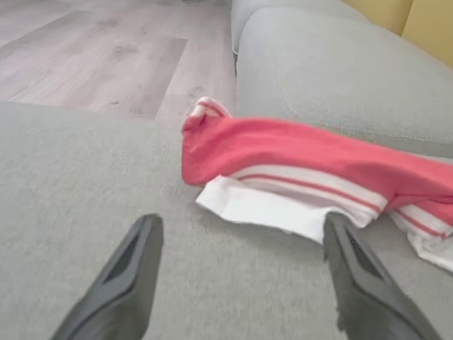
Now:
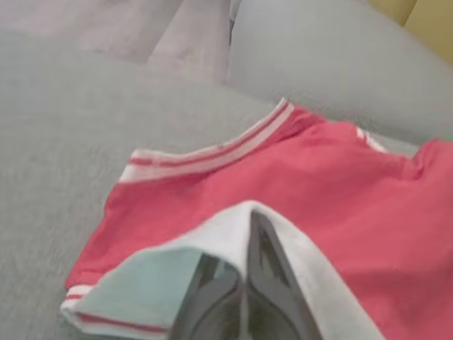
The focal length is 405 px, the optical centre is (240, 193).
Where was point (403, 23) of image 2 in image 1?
[400, 32]
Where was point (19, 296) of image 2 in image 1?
hidden
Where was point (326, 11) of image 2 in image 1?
[322, 34]
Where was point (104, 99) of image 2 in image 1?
[127, 158]
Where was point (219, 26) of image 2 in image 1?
[224, 60]
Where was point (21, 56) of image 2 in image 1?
[52, 130]
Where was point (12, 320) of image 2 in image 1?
out of view
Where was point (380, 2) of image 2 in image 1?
[376, 13]
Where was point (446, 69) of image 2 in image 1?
[447, 71]
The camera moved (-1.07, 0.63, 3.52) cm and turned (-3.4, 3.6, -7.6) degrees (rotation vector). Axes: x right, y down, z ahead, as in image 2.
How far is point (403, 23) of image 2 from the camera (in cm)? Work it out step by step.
Match in image 1: (400, 32)
Lens distortion: small
Corrected for the turn = (400, 32) rotated by (3.4, -3.6, 7.6) degrees = (396, 29)
Shift in x = 396 - 403 = -7 px, too small to triangulate
Depth by eye ≈ 157.6 cm
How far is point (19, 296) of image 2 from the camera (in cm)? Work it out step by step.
Match in image 1: hidden, so can't triangulate
Depth by eye ≈ 16.5 cm
